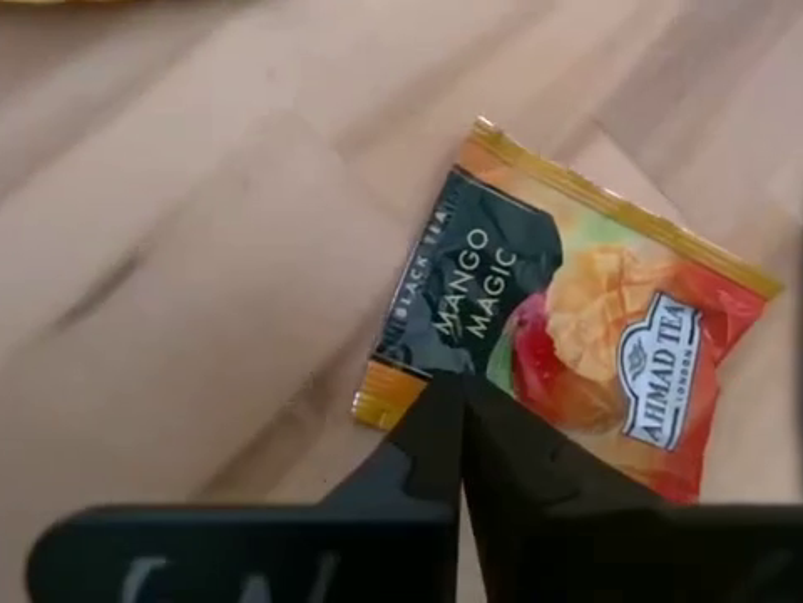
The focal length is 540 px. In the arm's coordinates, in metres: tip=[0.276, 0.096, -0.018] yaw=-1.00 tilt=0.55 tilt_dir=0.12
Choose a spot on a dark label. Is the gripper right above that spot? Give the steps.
Dark label: pixel (480, 278)
Spot straight below the gripper: (460, 401)
Offset right in the picture ~ 0.000 m
Offset up in the picture ~ 0.022 m
Picture right, in the arm's axes = (cos(yaw), sin(yaw)) = (cos(-1.00), sin(-1.00)) = (0.540, -0.841)
Picture up, in the arm's axes = (-sin(yaw), cos(yaw)) = (0.841, 0.540)
Move = offset right * picture right + offset up * picture up = 0.000 * (0.540, -0.841) + 0.022 * (0.841, 0.540) = (0.019, 0.012) m
Goal = tip + move = (0.276, 0.096) + (0.019, 0.012) = (0.295, 0.108) m
Length of the move = sqrt(0.019**2 + 0.012**2) = 0.022 m
Lined up (within 0.02 m)? 0.022 >= 0.02, so no
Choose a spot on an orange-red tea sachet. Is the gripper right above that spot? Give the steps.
Orange-red tea sachet: pixel (591, 317)
Spot straight below the gripper: (460, 401)
Offset right in the picture ~ 0.023 m
Offset up in the picture ~ 0.016 m
Picture right, in the arm's axes = (cos(yaw), sin(yaw)) = (cos(-1.00), sin(-1.00)) = (0.540, -0.841)
Picture up, in the arm's axes = (-sin(yaw), cos(yaw)) = (0.841, 0.540)
Move = offset right * picture right + offset up * picture up = 0.023 * (0.540, -0.841) + 0.016 * (0.841, 0.540) = (0.026, -0.011) m
Goal = tip + move = (0.276, 0.096) + (0.026, -0.011) = (0.302, 0.085) m
Length of the move = sqrt(0.026**2 + (-0.011)**2) = 0.028 m
Lined up (within 0.02 m)? 0.028 >= 0.02, so no
